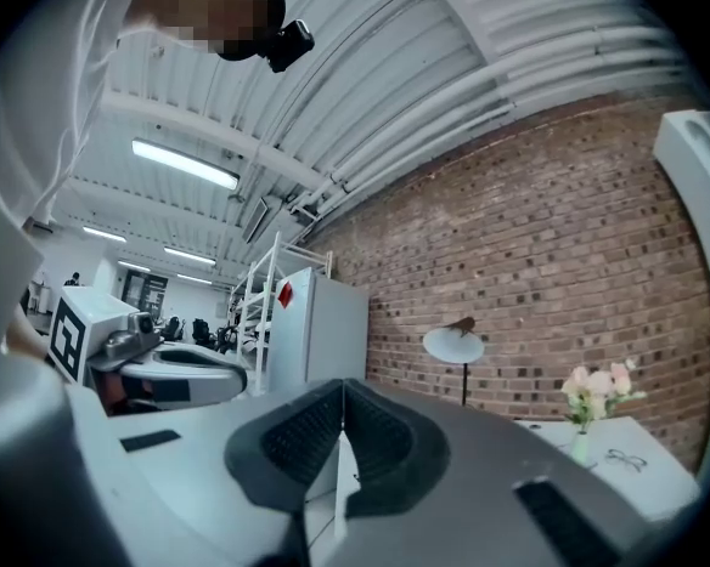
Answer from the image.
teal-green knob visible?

No.

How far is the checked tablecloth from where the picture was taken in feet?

I can't tell, because I don't see any checked tablecloth.

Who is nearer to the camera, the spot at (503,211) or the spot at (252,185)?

The spot at (503,211).

